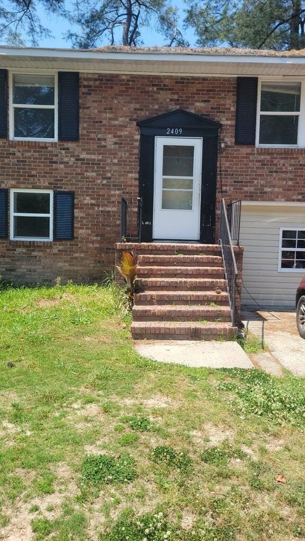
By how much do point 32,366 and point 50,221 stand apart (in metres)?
5.32

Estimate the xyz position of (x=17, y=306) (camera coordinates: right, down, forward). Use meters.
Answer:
(-2.25, 0.61, 7.54)

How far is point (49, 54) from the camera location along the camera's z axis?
8641 millimetres

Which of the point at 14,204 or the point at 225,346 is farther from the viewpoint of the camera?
the point at 14,204

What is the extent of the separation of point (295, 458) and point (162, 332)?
3148 mm

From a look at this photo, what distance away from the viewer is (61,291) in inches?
342

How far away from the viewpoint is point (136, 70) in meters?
9.20

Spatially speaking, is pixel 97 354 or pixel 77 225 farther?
pixel 77 225

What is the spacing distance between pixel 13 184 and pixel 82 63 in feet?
9.27

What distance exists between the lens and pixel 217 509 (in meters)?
2.68

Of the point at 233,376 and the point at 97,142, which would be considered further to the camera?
the point at 97,142

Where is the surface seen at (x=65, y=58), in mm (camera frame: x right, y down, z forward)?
(-1687, -4106, 8750)

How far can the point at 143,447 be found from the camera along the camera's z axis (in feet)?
10.8

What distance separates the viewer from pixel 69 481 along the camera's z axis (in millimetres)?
2900

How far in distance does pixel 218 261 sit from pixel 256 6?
18.1 metres

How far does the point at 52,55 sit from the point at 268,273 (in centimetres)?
625

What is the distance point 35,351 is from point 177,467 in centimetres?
279

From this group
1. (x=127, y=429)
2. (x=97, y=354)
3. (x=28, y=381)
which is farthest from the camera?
(x=97, y=354)

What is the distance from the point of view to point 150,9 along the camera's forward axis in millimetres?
24359

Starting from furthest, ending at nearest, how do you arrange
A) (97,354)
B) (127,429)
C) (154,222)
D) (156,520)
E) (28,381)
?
(154,222)
(97,354)
(28,381)
(127,429)
(156,520)

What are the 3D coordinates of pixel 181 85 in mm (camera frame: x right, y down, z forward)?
(608, -3830, 9352)

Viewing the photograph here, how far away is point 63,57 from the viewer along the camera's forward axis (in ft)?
28.4

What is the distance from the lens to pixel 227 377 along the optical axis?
482cm
